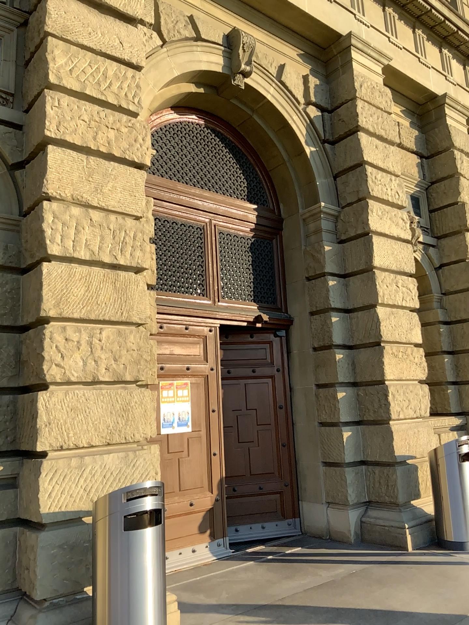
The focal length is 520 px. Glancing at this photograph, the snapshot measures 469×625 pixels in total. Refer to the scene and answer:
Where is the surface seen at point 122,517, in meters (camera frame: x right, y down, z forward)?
(-0.74, 1.40, 3.44)

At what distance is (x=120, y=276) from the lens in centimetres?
453

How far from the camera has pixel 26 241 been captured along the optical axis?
4.65m

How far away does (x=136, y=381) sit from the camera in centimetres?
446

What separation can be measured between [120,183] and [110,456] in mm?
2398

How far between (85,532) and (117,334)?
1553 mm

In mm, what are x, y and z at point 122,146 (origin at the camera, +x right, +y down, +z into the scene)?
(-1028, -1472, 4801)

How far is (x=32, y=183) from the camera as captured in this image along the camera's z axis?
4.69 m

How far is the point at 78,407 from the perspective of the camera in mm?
4078

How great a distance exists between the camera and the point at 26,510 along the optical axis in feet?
13.0

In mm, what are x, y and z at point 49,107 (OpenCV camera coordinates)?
(-1549, -1666, 4363)

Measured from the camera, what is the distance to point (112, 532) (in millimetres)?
3428

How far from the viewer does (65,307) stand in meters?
4.14

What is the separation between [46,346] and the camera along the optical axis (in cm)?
402
